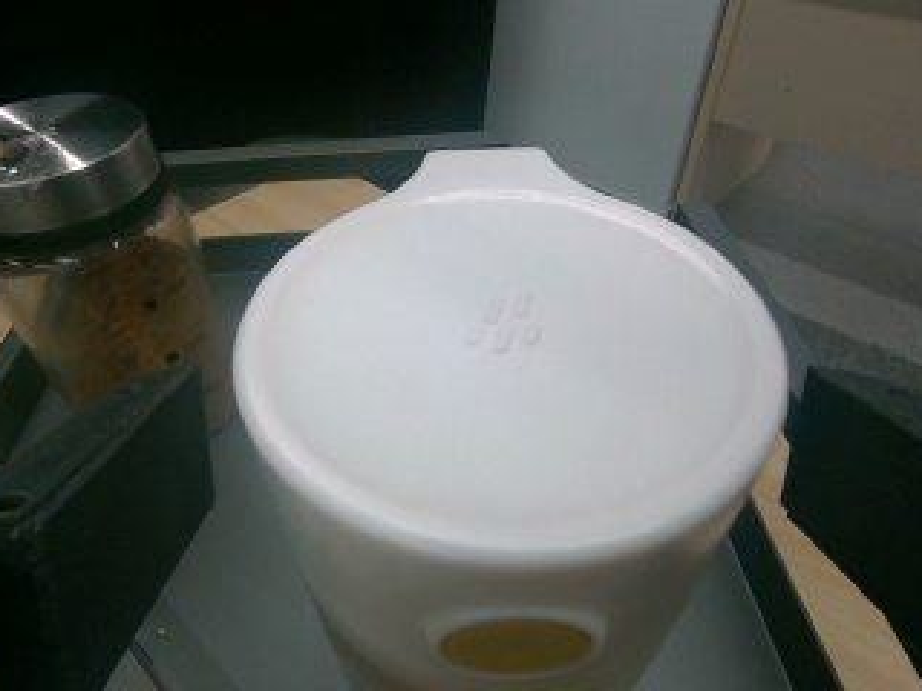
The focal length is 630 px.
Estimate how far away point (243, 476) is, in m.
0.212
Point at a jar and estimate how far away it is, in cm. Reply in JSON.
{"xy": [44, 171], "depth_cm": 15.0}
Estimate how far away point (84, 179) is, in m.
0.153
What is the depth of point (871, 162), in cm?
117.8
